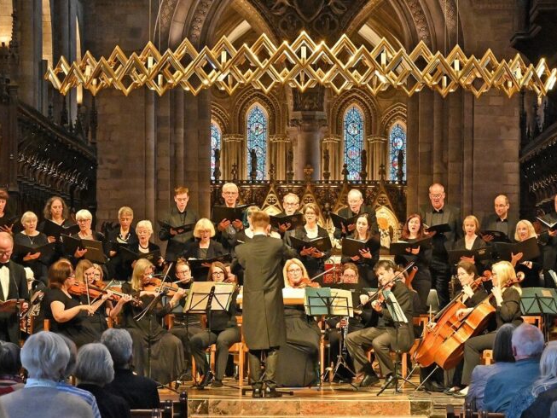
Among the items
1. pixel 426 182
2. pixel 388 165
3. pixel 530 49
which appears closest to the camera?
pixel 530 49

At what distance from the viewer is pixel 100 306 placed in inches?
459

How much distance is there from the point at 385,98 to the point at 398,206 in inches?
626

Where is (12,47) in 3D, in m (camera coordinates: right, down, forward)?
(-3.82, -2.32, 18.61)

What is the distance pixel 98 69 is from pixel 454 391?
5705 mm

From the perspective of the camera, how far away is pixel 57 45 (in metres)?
23.0

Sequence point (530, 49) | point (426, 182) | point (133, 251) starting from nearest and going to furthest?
point (133, 251) < point (530, 49) < point (426, 182)

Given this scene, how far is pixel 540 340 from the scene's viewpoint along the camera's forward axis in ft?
23.8

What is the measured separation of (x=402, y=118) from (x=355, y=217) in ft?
104

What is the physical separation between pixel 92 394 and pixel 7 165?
440 inches

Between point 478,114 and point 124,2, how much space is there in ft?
23.3

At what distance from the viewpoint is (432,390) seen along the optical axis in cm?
1186

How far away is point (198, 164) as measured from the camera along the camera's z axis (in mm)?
25639

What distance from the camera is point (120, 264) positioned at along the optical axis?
1315cm

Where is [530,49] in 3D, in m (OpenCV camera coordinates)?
(4.28, -2.71, 21.90)

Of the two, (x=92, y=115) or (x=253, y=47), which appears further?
(x=92, y=115)

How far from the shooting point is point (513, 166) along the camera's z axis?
80.1ft

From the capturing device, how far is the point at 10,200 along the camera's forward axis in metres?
16.3

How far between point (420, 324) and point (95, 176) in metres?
12.7

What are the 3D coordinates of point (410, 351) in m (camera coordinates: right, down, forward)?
(1.33, 1.43, 12.97)

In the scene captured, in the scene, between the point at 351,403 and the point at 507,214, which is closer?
the point at 351,403

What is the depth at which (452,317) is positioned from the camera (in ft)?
37.1

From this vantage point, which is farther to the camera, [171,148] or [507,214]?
[171,148]
